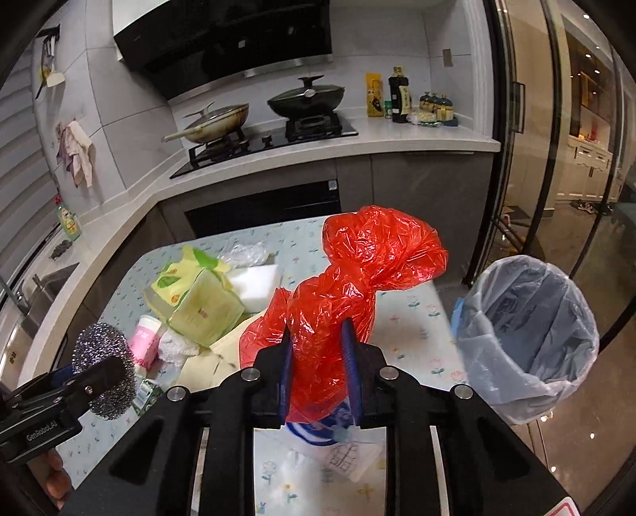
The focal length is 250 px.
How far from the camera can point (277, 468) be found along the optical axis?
0.597 ft

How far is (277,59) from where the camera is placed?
34.09 inches

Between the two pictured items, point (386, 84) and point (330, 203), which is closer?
point (330, 203)

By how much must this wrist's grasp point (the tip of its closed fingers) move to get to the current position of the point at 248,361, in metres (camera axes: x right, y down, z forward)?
(-0.042, 0.018, 0.001)

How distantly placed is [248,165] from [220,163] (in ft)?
0.516

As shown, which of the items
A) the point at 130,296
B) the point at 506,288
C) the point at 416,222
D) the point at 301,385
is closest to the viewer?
the point at 301,385

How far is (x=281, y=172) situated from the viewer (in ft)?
2.532

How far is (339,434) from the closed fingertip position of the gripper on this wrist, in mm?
148

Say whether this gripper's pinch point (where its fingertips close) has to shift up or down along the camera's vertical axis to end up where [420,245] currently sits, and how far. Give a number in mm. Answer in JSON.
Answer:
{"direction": "up", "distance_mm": 50}

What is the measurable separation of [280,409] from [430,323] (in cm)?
26.4

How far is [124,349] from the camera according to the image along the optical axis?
129 mm

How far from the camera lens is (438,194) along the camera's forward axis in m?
0.836

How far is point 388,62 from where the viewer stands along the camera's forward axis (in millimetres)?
910

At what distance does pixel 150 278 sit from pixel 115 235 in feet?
0.901

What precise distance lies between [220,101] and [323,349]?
139.9cm

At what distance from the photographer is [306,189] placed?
0.820 meters

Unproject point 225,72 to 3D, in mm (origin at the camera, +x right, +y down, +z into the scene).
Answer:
(-467, -967, 873)

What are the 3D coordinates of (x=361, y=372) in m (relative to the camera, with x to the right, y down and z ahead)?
(0.015, 0.038, 0.082)

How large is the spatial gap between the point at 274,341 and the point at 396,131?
916mm

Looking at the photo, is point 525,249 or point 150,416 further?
point 525,249

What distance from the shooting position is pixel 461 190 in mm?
821

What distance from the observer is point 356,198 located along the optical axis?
2.787 feet

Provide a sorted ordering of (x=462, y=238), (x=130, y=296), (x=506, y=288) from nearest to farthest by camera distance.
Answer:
(x=506, y=288) → (x=130, y=296) → (x=462, y=238)

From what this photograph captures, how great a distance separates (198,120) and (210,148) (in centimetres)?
16.4

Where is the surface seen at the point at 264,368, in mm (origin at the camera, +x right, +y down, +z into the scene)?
(-20, 38, 85)

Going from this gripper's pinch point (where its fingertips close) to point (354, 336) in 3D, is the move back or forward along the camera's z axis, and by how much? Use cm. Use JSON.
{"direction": "back", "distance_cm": 2.6}
